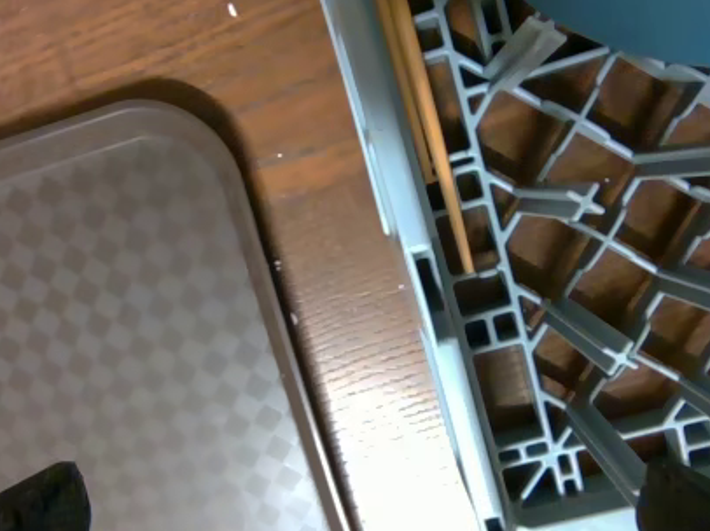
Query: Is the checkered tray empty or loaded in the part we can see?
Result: The visible part of the tray is empty.
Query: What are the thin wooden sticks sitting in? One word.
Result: Rack
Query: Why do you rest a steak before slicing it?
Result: So it keeps more of its juices
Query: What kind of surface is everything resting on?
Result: Everything is resting on a brown wood-grain surface.
Query: What left/right and up/down correction puts the chopsticks @ (429, 138) dead ahead of the jaws? Tell me briefly.
Result: Correction is 3.2 cm right and 3.4 cm up.
Query: Measured only along the gripper's pointing direction, how far away from the fingertips is the rack @ (705, 304)? Tell me briefly.
Result: Still 14.2 cm.
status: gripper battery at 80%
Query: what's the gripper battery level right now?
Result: The gripper battery is at 80%.
Query: Still short of the chopsticks @ (429, 138) after the jaws advance 30 cm straight ahead? True or false?
Result: false
